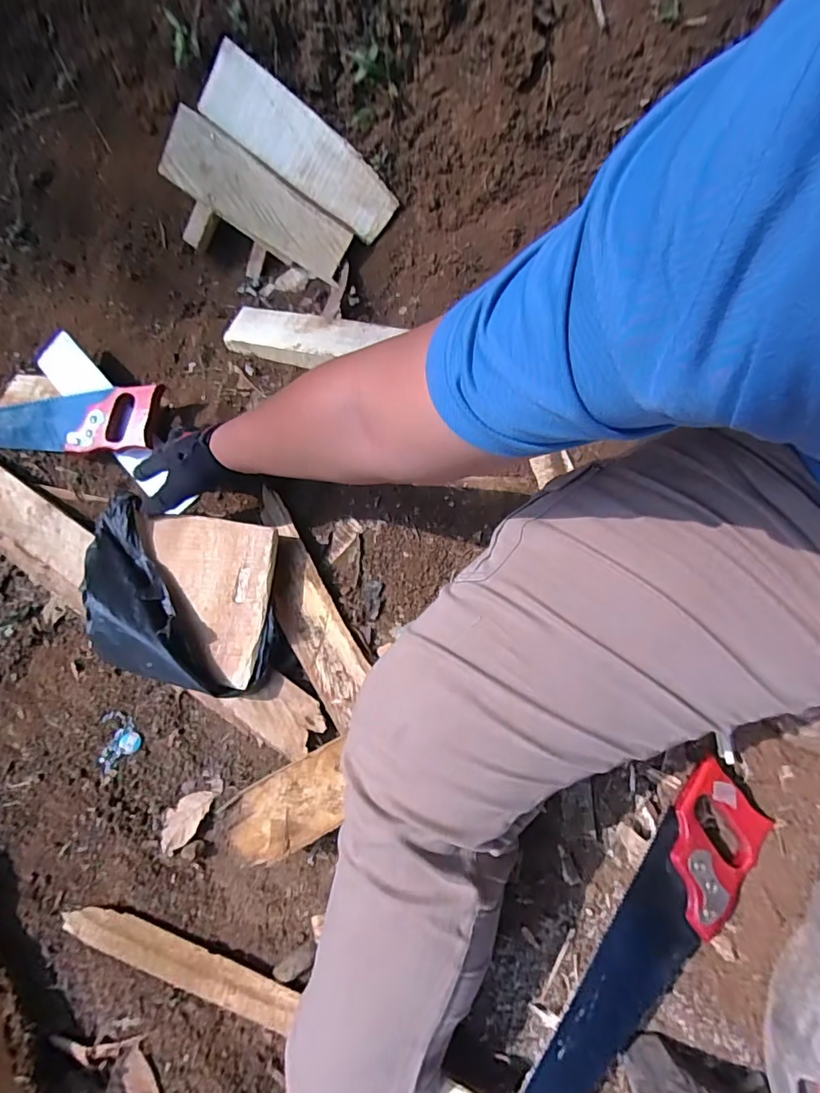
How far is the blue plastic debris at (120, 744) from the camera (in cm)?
60.0
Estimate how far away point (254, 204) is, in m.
0.705
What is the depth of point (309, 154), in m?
0.698
